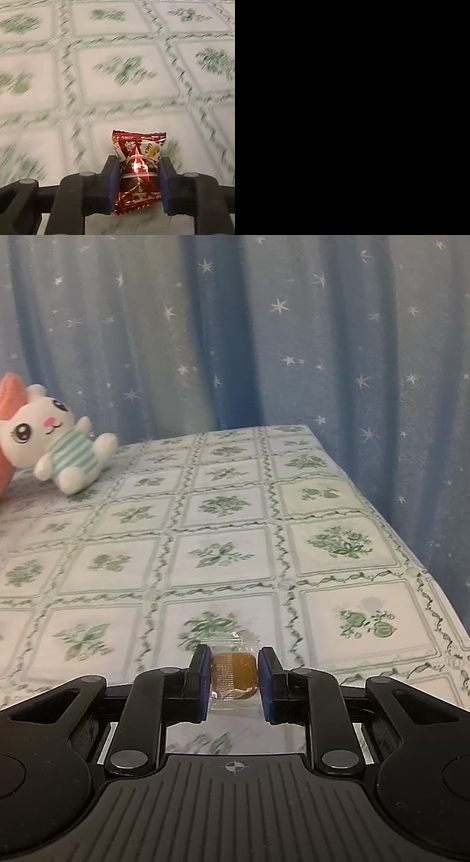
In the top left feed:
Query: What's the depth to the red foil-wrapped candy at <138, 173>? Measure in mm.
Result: around 144 millimeters
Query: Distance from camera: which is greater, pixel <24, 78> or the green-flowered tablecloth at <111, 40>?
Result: the green-flowered tablecloth at <111, 40>
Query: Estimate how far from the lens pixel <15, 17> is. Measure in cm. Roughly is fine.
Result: around 28 centimeters
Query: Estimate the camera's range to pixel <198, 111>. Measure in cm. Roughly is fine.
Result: around 21 centimeters
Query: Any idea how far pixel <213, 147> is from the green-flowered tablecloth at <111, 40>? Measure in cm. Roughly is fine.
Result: around 14 centimeters
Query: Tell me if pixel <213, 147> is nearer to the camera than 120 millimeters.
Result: no
